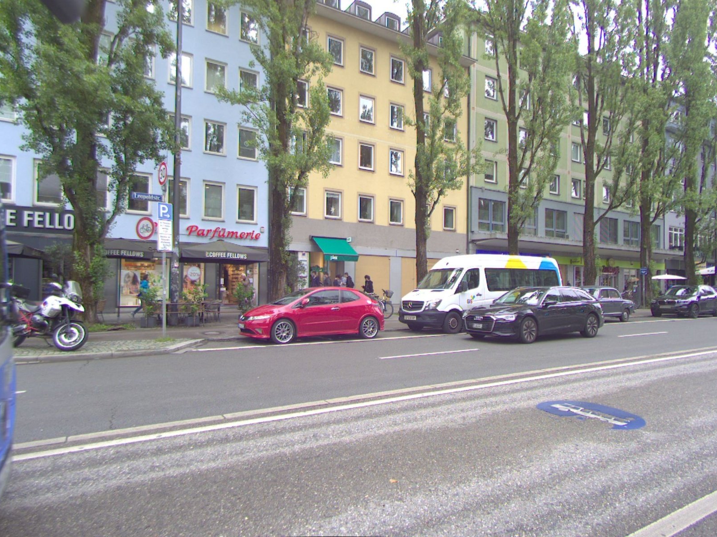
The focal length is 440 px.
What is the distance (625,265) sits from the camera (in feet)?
136

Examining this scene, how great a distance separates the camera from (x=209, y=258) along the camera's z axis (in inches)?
711

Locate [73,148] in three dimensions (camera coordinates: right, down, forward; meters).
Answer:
(-7.90, -3.20, 11.87)

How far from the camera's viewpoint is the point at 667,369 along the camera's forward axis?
7088mm

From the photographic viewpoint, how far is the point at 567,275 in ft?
120

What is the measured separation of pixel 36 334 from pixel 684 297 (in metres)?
27.1

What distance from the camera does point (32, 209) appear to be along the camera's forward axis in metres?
17.2

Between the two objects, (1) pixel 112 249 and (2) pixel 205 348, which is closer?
(2) pixel 205 348

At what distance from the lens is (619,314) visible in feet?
66.0

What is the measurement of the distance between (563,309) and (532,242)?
70.8ft

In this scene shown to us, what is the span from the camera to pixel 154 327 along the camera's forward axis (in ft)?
42.5

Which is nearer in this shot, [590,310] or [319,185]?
[590,310]

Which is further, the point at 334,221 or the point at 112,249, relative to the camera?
the point at 334,221

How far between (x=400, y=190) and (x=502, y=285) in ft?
44.5

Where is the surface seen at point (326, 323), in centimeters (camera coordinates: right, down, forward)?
(-86, 144, 1191)

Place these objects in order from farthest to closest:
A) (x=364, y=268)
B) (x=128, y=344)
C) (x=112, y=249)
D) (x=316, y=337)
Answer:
(x=364, y=268) > (x=112, y=249) > (x=316, y=337) > (x=128, y=344)

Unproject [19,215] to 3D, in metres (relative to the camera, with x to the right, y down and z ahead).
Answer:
(-13.57, -2.06, 17.08)

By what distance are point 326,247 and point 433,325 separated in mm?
9016

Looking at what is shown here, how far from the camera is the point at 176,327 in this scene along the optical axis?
13332 millimetres

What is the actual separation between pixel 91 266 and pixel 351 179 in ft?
51.3

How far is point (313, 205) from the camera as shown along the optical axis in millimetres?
24399

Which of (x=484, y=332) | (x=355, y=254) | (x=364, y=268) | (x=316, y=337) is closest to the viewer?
(x=316, y=337)

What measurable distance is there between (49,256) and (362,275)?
52.4ft
